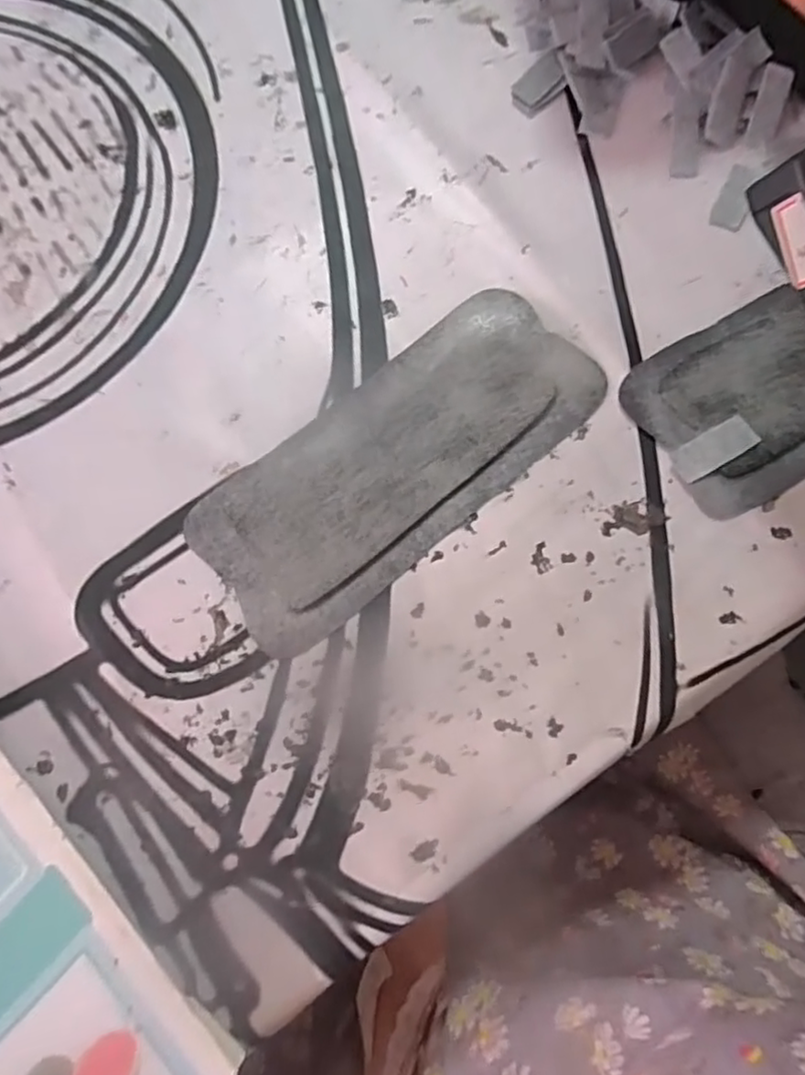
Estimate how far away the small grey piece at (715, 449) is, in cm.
34.6
